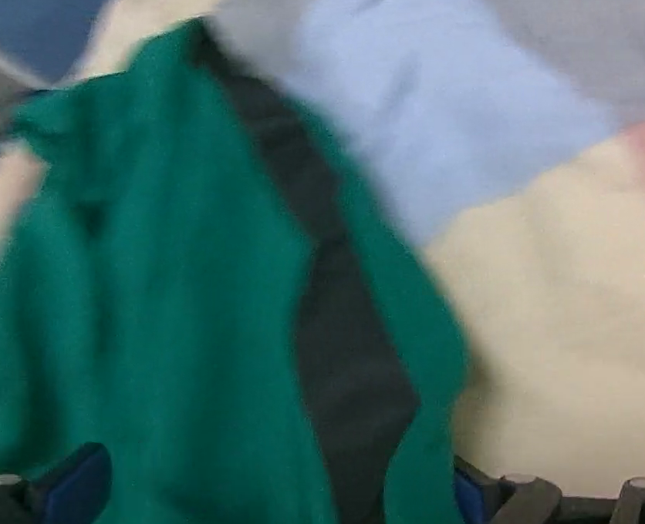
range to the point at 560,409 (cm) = 15
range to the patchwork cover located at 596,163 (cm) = 17
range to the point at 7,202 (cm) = 68
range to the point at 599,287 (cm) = 16
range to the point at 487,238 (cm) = 19
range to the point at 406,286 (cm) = 19
